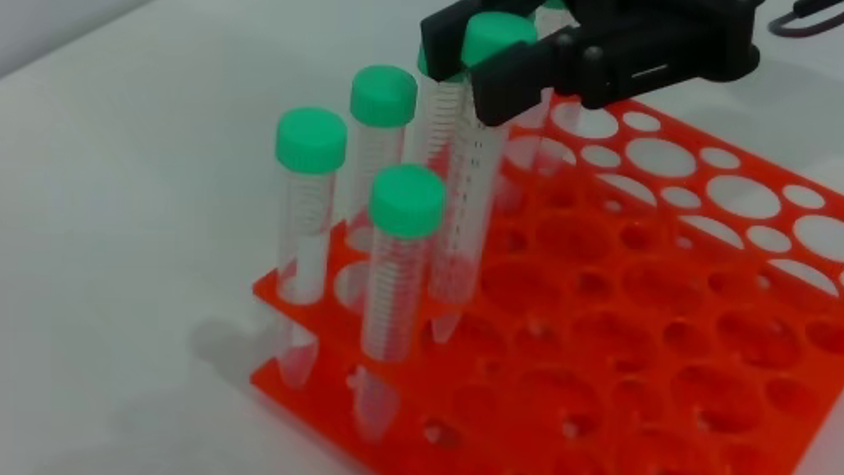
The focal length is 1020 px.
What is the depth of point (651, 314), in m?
0.361
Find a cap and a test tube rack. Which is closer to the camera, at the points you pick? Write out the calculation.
Cap: at (312, 133), depth ≈ 29.0 cm
Test tube rack: at (683, 302), depth ≈ 37.3 cm
Depths: 29.0 < 37.3
Closer: cap
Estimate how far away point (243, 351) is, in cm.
38.4
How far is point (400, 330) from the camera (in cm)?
31.3
